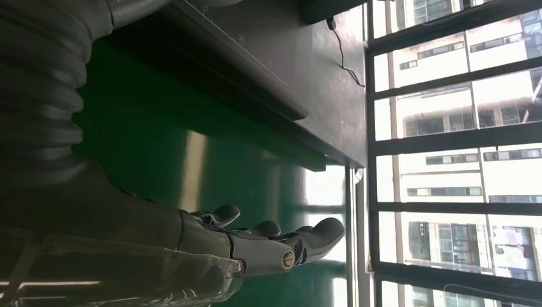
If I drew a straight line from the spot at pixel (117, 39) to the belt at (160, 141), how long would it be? ~3.6 inches
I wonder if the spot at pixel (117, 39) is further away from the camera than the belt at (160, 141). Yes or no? no
